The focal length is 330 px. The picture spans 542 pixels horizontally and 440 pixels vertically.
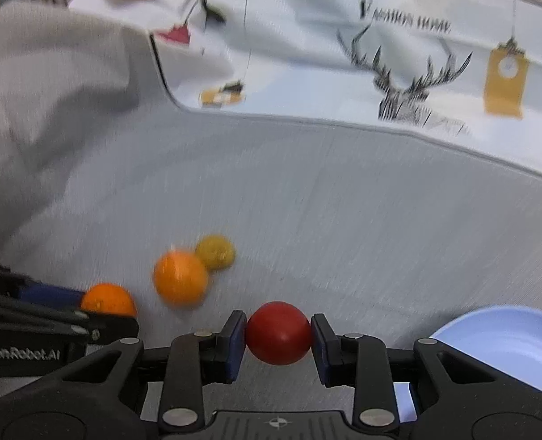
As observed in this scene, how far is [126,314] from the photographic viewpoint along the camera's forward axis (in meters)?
0.179

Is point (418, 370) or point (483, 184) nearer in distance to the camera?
point (418, 370)

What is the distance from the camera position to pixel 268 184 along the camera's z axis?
0.313 m

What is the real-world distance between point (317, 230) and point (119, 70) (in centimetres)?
27.4

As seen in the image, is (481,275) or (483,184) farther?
(483,184)

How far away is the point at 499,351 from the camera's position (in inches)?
6.93

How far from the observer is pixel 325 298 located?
0.748ft

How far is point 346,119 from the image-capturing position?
0.382 m

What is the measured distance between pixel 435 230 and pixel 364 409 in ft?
0.787

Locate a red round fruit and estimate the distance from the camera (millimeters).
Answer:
(279, 332), 127 millimeters

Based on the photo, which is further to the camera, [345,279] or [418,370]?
[345,279]

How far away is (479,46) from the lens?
0.348m

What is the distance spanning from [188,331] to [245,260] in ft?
0.233

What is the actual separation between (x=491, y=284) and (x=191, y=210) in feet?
0.869

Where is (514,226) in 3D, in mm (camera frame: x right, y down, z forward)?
(231, 2, 257)

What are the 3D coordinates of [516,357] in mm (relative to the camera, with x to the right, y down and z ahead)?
(171, 92, 171)

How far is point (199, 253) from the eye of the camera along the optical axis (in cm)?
23.9

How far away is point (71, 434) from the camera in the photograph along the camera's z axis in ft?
0.144

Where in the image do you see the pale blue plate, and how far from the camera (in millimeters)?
(519,345), 174 millimeters
